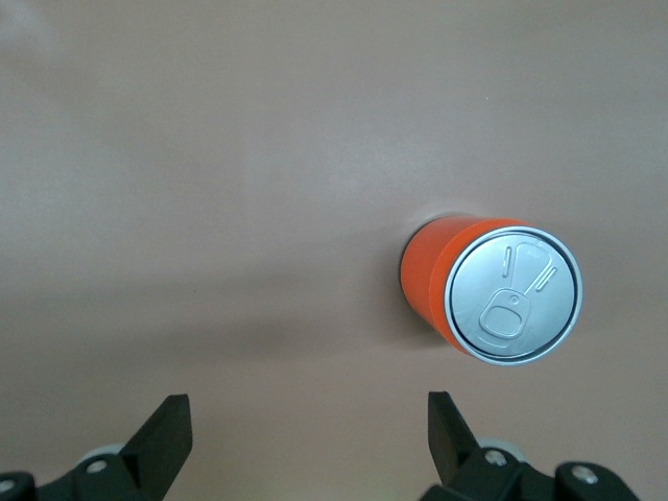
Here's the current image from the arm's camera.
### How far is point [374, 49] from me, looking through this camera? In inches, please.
24.3 in, roughly.

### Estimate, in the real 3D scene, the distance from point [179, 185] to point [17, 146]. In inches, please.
I get 9.7 in.

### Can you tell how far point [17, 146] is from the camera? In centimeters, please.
The depth is 60.5 cm.

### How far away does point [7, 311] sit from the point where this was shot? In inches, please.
Estimated at 24.8 in.

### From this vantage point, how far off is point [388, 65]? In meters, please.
Estimated at 0.620 m.

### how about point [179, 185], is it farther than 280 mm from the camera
Yep

